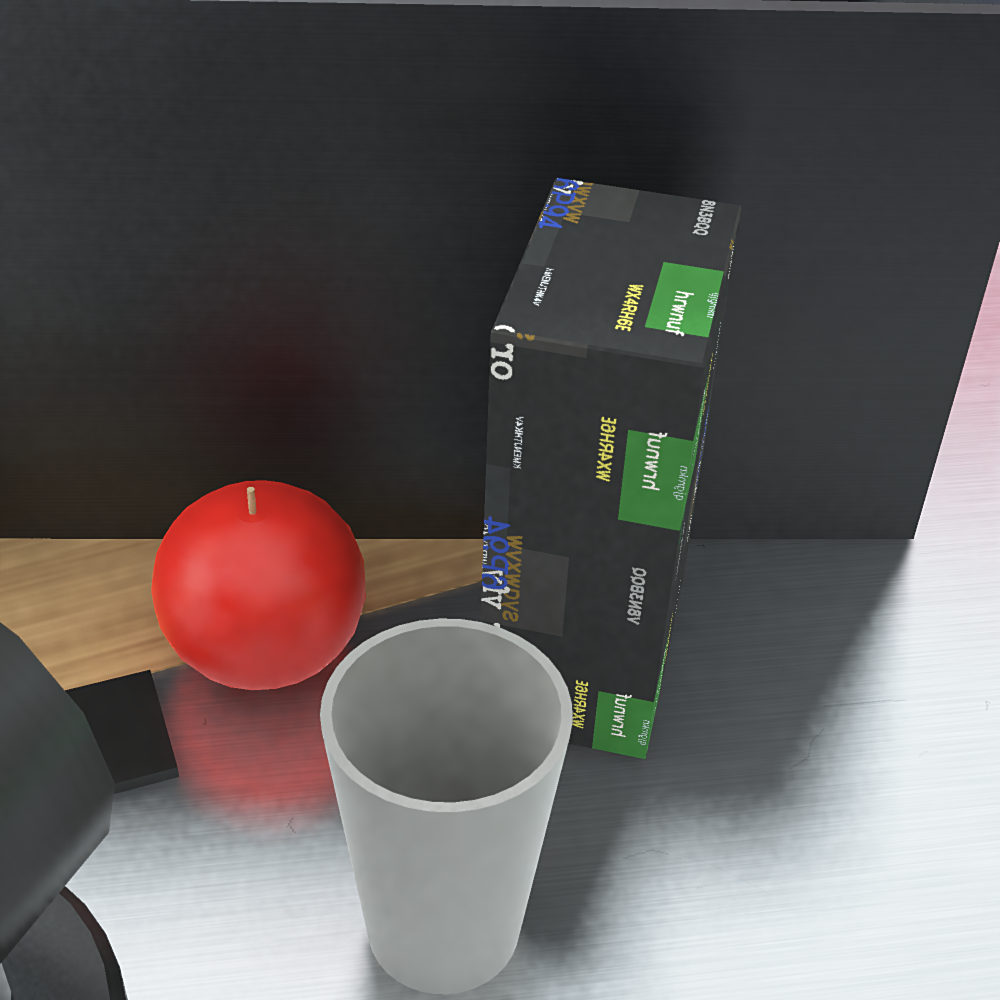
Operator: What is the depth value of the box at 603,440? Answer in metres. Answer in a sentence.
Robot: Looking through the camera, the box at 603,440 is about 0.441 m away.
Operator: the spot at pixel 458,433 or the spot at pixel 401,786 nearer to camera
Answer in a sentence.
Robot: Between the spot at pixel 458,433 and the spot at pixel 401,786, the one closer to the camera is the spot at pixel 401,786.
Operator: Could you check if the spot at pixel 281,157 is closer to the camera than 0.3 m? True or false?
Robot: False
Operator: please estimate depth for the cup at 445,746
Answer in metres. Answer in a sentence.
Robot: In camera coordinates, the cup at 445,746 has a depth of 0.460 m.
Operator: Can you tell how far the spot at pixel 315,216 is from the camera? Answer in metres. Answer in a sentence.
Robot: In camera coordinates, the spot at pixel 315,216 has a depth of 0.509 m.
Operator: What's the z-distance of the spot at pixel 63,852 from the camera? Answer in metres. Answer in a sentence.
Robot: Measured from the camera, the spot at pixel 63,852 is 0.364 m away.
Operator: From this vantage point, how far off is the spot at pixel 367,314? Answer in metres. Answer in a sentence.
Robot: The estimated depth of the spot at pixel 367,314 from the camera is 0.536 m.
Operator: Give me the depth of the spot at pixel 498,417. Answer in metres. Answer in a sentence.
Robot: The spot at pixel 498,417 lies at roughly 0.445 m from the camera.
